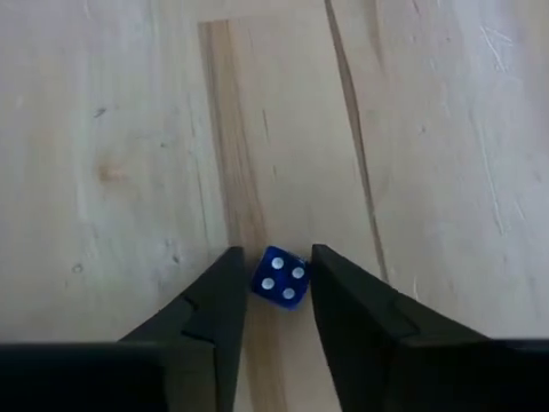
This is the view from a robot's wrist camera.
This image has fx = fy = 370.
The pale wooden worktop at x=57, y=149 — depth? In centimeters, please. Approximately 10.7 cm.
Now find how far the pale wooden worktop at x=57, y=149 is from the spot at x=240, y=53. In centimeters, please. Approximately 6.3 cm.
Could you figure out which of the spot at x=388, y=383 and the spot at x=542, y=218 is farther away? The spot at x=542, y=218.
I need to know: is the spot at x=143, y=156 over 5 cm from the camera? Reply YES or NO. YES.
what depth is the spot at x=196, y=89 at
In centimeters, please. Approximately 11.3 cm.
Estimate the camera's range to the spot at x=319, y=220. In centimeters, please. Approximately 11.1 cm.
Checking: how far is the spot at x=240, y=53 from my camera right now? In centimeters, please. Approximately 11.6 cm.
